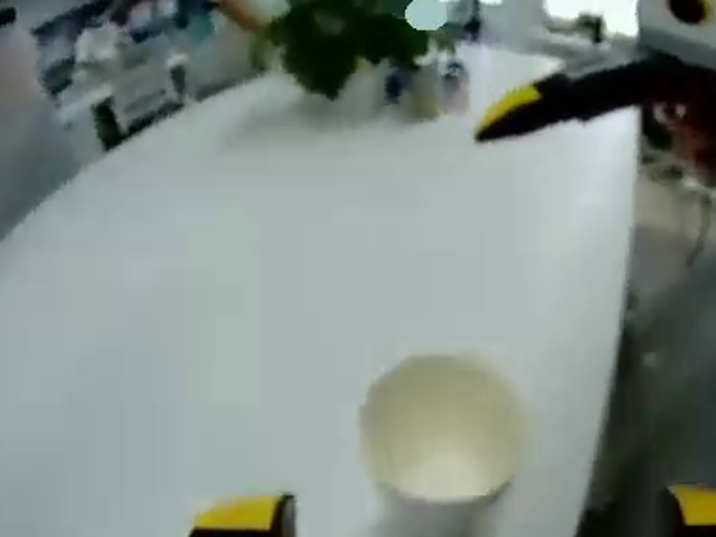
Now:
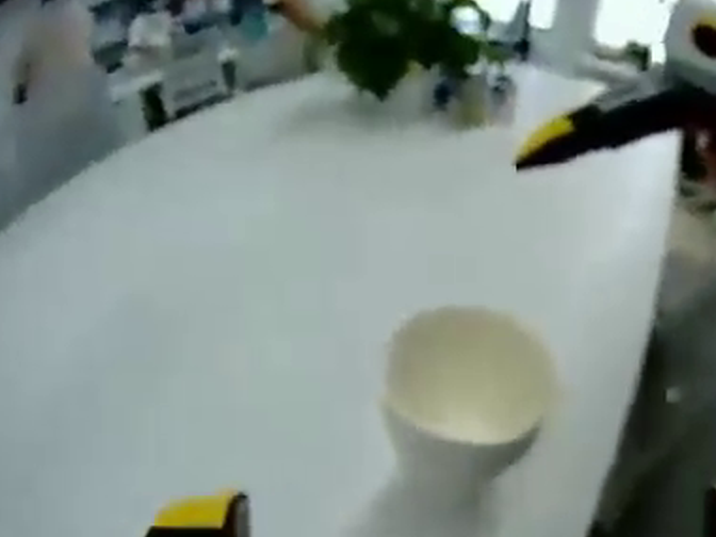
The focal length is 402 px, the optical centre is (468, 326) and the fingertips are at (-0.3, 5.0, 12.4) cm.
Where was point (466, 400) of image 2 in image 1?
[443, 444]
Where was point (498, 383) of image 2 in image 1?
[472, 430]
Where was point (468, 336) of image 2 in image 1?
[438, 385]
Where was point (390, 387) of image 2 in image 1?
[367, 441]
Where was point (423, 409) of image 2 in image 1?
[400, 458]
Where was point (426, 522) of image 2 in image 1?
out of view
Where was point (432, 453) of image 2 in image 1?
[416, 502]
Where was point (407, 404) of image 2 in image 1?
[385, 459]
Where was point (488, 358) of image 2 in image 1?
[461, 406]
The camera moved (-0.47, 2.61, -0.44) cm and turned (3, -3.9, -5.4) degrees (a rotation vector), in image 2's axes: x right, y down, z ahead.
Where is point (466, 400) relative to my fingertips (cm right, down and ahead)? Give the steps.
Match in image 1: (443, 444)
Lens distortion: small
Corrected for the turn = (443, 444) rotated by (-3, 3.9, 5.4) degrees = (458, 465)
Parallax in y = 465 − 400 = 65 px
Pixels from centre = 465 − 326 = 139 px
Depth = (focal length × move down − pixels from centre × move ahead) / parallax = (402 × 2.61 − 139 × (-0.44)) / 65 = (1049.22 − (-61.16)) / 65 = 1110.38 / 65 = 17.1 cm
Right of the camera = (x − centre x) × depth / focal length = (466 − 468) × 17.1 / 402 = -0.1 cm
Down from the camera = (y − centre y) × depth / focal length = (400 − 326) × 17.1 / 402 = 3.1 cm
From the fingertips = (right, down, depth) − fingertips = (-0.1, 3.1, 17.1) − (-0.3, 5.0, 12.4) = (0.2, -1.9, 4.7) cm
If I closed now, would that point be between the fingertips? no
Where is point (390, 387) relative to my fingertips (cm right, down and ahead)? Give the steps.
Match in image 1: (367, 441)
Lens distortion: too large to triangulate
Depth ≈ 15.8 cm
Right of the camera = (x − centre x) × depth / focal length = (390 − 468) × 15.8 / 402 = -3.1 cm
Down from the camera = (y − centre y) × depth / focal length = (387 − 326) × 15.8 / 402 = 2.4 cm
From the fingertips = (right, down, depth) − fingertips = (-3.1, 2.4, 15.8) − (-0.3, 5.0, 12.4) = (-2.8, -2.6, 3.4) cm
If I closed now, would that point be between the fingertips? no
